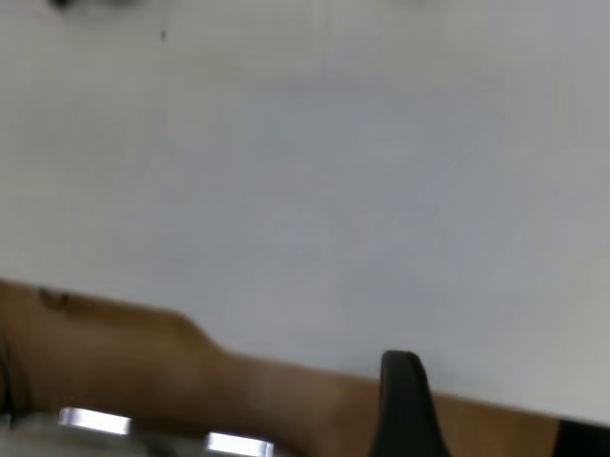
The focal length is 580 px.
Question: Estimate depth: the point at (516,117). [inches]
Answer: 20.6 in

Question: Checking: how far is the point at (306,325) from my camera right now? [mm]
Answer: 494 mm

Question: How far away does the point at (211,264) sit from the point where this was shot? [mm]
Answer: 505 mm

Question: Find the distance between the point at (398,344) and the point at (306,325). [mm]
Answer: 80 mm

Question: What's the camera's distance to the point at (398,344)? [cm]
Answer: 49.0 cm

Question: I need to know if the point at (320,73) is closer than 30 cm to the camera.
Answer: no

